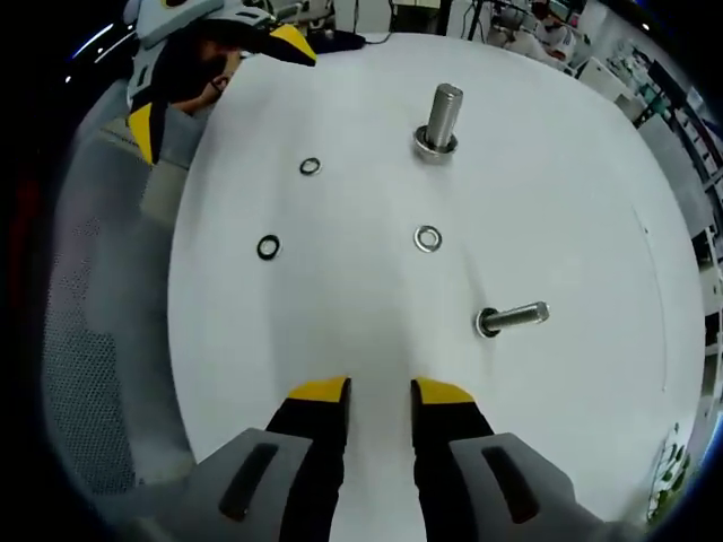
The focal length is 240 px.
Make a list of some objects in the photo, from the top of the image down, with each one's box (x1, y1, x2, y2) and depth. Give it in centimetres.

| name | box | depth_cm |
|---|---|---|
| silver metal bolt | [415, 84, 463, 164] | 15.5 |
| silver metal washer | [413, 126, 458, 165] | 16.0 |
| silver metal washer | [299, 157, 322, 176] | 17.4 |
| silver metal washer | [415, 225, 443, 253] | 15.5 |
| silver metal bolt | [474, 301, 549, 336] | 12.6 |

